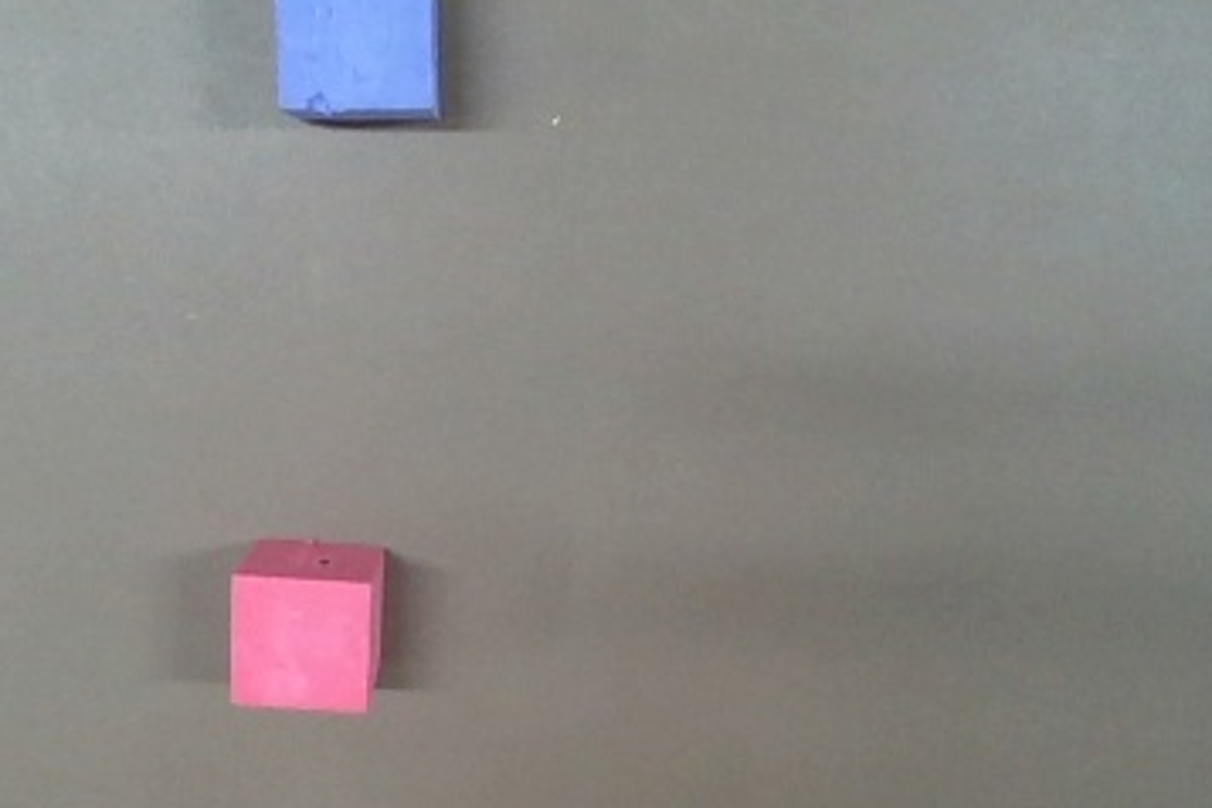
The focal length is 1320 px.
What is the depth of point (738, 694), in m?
0.630
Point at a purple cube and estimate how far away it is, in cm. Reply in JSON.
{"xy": [358, 32], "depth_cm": 51.3}
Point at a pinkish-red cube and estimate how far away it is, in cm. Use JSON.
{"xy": [310, 626], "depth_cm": 56.5}
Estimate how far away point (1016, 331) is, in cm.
59.3
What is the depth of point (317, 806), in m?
0.644
